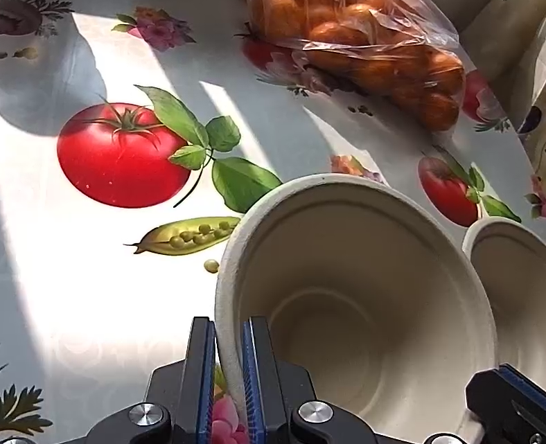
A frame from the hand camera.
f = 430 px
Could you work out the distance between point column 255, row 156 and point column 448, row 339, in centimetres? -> My estimate is 14.3 centimetres.
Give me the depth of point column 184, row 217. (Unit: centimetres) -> It's roughly 19.8 centimetres from the lens.
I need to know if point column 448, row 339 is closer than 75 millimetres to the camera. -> no
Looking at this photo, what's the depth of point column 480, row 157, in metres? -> Approximately 0.381 metres.
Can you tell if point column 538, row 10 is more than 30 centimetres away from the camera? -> yes
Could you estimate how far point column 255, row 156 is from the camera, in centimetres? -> Close to 24.2 centimetres.
